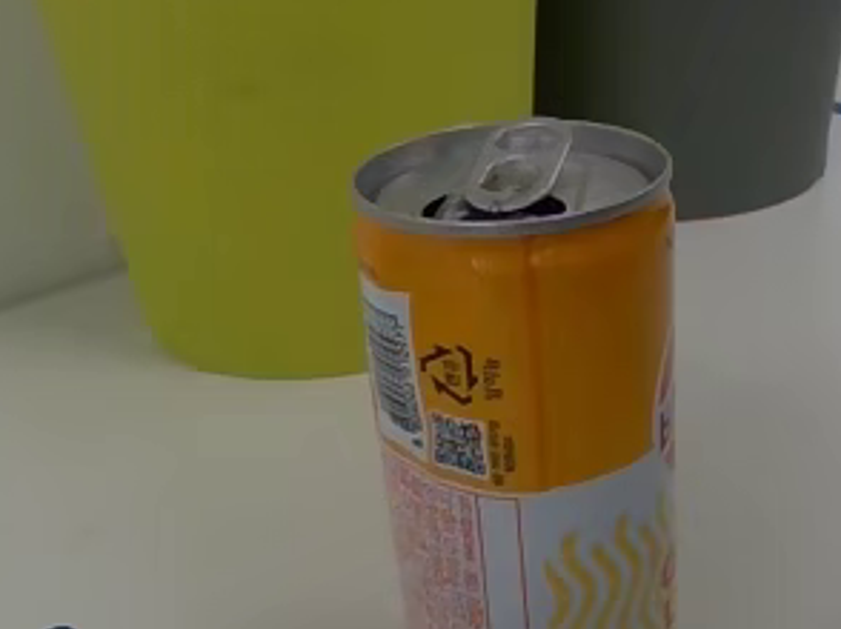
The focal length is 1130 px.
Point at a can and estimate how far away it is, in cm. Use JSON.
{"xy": [519, 341], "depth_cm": 16.7}
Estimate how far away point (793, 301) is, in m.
0.438
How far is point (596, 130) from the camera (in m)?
0.194
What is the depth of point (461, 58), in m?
0.375
